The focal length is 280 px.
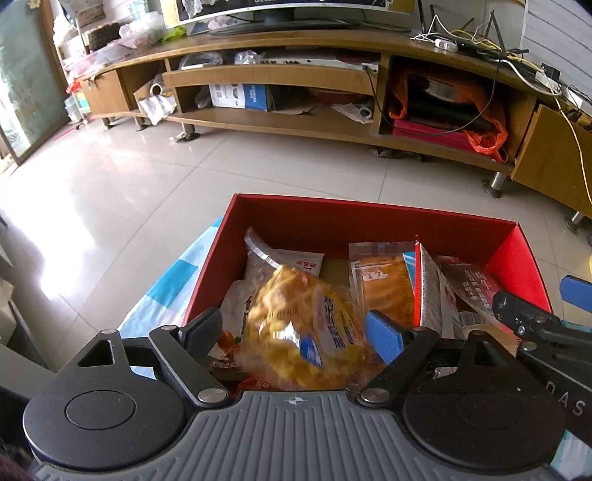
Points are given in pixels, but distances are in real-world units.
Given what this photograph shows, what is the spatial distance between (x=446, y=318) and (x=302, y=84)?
2.087 ft

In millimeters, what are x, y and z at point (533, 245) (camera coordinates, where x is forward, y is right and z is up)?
(571, 674, 13)

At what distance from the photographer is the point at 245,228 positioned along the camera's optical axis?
0.250 m

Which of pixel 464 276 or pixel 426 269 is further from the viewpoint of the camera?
pixel 464 276

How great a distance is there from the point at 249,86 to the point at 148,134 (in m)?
0.616

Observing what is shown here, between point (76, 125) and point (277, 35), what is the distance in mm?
1816

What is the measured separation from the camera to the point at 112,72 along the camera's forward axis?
0.828 m

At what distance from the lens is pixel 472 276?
0.207 metres

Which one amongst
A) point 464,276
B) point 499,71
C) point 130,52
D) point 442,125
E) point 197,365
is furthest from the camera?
point 130,52

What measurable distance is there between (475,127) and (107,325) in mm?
1031

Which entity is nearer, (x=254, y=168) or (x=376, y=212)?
(x=376, y=212)

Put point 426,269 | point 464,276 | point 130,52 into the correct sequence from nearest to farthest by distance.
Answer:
point 426,269 → point 464,276 → point 130,52

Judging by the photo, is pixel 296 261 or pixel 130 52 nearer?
pixel 296 261

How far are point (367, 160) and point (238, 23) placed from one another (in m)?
0.753

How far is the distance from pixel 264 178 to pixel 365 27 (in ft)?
1.971

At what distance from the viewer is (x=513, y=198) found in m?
0.680

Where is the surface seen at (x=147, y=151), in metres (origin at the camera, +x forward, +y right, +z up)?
(0.960, -0.602, 0.403)

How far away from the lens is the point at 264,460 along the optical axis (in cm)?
4.1

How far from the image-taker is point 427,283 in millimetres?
169

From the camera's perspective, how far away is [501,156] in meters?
0.580

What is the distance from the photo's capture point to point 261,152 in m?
0.852

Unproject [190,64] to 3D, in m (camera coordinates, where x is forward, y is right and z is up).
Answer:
(0.689, -0.334, 0.590)

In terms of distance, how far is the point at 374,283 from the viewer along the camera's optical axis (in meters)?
0.213
